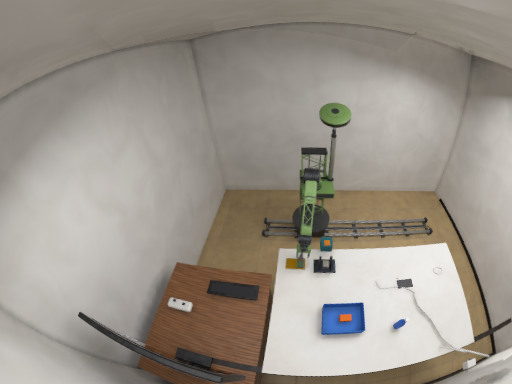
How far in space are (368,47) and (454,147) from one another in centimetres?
218.0

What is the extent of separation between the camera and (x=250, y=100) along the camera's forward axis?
8.469ft

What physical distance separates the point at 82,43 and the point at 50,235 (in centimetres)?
101.8

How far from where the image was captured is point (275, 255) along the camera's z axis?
8.355 feet

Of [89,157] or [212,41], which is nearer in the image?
[89,157]

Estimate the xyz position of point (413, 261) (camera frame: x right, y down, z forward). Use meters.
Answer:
(1.393, 0.615, 1.391)

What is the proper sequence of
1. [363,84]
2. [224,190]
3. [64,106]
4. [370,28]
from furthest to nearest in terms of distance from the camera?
[224,190], [363,84], [370,28], [64,106]

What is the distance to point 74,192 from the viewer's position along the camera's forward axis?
93.4 cm

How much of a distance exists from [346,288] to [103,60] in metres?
2.498

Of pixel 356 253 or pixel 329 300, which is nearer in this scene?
pixel 329 300

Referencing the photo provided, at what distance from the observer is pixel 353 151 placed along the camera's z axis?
2799mm

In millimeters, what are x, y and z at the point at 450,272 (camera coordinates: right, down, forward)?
(1761, 729, 1183)

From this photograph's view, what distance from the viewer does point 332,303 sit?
1.308 m

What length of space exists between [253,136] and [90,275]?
2.604 metres

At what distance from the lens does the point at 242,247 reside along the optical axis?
270.7cm

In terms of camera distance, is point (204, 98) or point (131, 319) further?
point (204, 98)

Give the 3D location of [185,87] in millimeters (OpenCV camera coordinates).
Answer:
(-849, -1258, 2180)

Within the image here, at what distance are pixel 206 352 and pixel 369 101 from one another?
318.7cm

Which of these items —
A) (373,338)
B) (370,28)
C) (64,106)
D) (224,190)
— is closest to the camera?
(64,106)

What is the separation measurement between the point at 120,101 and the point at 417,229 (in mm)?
3860

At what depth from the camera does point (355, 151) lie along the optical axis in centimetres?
279.2

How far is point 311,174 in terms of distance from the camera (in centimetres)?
142.9

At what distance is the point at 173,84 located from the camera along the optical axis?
1.932 m
